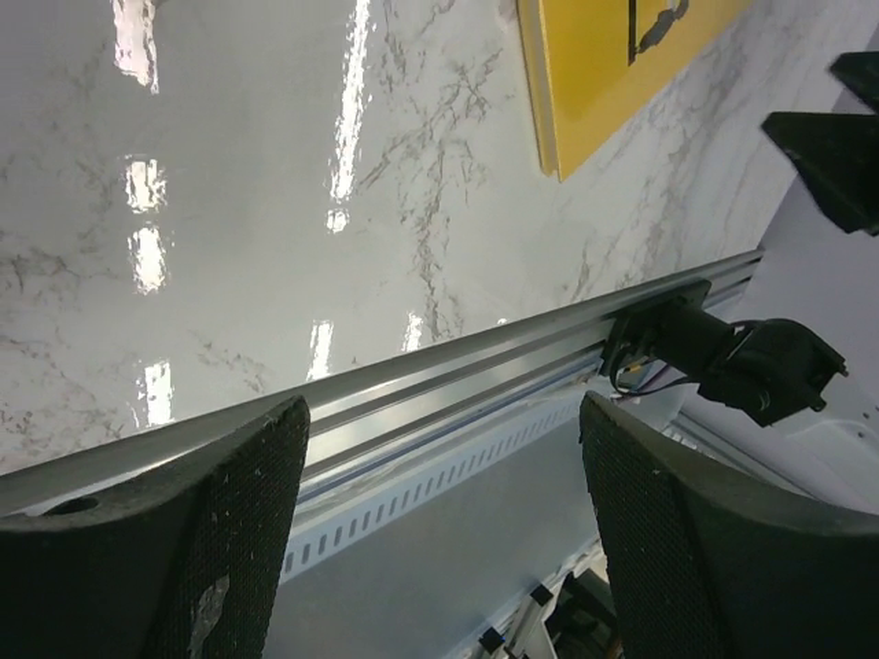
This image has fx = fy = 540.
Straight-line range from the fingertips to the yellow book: 0.193m.
